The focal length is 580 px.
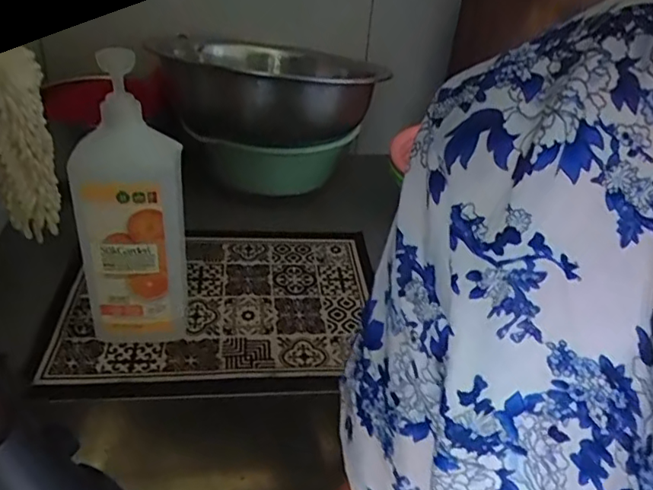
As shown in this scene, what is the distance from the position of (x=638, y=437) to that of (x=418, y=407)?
0.103m

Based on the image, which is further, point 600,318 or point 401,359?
point 401,359

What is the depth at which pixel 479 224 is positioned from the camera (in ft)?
0.719

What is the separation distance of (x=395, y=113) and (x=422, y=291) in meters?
0.830

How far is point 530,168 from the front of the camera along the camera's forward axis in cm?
20.6

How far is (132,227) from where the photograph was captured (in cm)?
54.6

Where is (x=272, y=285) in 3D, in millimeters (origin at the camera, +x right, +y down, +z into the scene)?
(-69, 52, 741)

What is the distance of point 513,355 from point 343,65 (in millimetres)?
697

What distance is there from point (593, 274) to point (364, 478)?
0.596 ft

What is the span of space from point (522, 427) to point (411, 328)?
0.062m

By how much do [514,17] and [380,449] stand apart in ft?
2.370

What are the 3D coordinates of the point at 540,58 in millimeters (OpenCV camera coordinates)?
(82, -71, 223)

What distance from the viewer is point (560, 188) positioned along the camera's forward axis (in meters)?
0.213

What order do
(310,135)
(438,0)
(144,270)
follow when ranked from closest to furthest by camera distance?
1. (144,270)
2. (310,135)
3. (438,0)

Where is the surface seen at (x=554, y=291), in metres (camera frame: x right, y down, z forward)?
(0.086, 0.018, 0.221)

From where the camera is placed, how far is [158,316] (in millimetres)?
608

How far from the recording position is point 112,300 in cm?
59.6

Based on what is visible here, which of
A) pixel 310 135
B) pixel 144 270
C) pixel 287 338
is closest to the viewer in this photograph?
pixel 144 270

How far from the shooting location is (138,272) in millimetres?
577

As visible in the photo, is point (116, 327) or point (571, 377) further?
point (116, 327)

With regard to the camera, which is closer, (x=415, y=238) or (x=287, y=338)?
(x=415, y=238)

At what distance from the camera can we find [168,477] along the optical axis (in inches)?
25.31

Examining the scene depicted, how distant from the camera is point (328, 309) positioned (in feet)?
2.324
